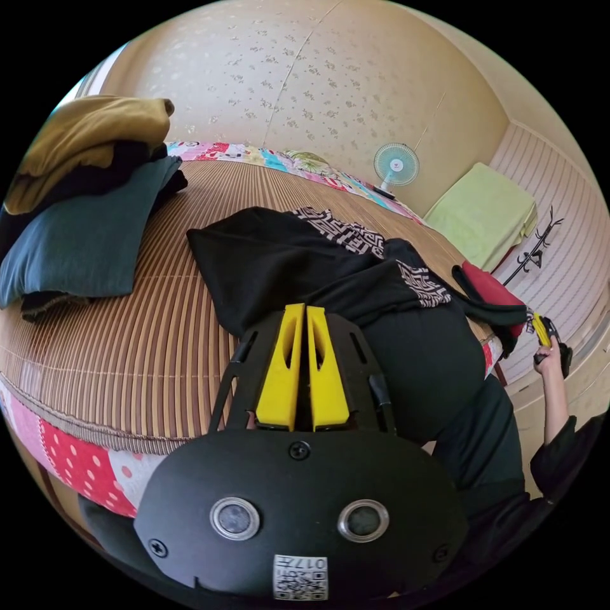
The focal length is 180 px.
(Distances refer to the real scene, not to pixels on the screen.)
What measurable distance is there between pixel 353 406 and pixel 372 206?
98.8 cm

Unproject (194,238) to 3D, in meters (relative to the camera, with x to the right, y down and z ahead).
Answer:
(-0.156, -0.100, 0.209)

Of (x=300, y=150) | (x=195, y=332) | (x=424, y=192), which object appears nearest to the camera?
(x=195, y=332)

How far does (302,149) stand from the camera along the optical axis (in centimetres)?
116.2

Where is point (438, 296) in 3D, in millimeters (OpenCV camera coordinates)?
(294, -31, 338)

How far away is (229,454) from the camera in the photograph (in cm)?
4.2

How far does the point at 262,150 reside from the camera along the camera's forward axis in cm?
102.9

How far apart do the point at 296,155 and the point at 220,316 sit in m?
1.469

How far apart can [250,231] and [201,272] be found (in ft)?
0.391

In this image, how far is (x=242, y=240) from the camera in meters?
0.248

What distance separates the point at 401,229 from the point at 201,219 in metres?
0.796

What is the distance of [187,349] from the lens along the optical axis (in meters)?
0.134

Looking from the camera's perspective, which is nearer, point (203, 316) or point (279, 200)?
point (203, 316)

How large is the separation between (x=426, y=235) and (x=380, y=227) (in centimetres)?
55.5

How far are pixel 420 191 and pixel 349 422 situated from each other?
8.505 ft

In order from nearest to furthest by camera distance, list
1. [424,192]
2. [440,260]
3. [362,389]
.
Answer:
[362,389], [440,260], [424,192]

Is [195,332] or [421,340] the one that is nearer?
[195,332]

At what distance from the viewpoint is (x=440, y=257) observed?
693 mm

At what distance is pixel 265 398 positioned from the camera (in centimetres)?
6.6

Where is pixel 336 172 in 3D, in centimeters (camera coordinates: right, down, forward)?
(25.1, -116.6, 124.7)

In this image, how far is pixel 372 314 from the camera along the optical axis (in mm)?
235

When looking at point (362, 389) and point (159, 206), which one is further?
point (159, 206)

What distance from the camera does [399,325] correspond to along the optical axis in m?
0.248
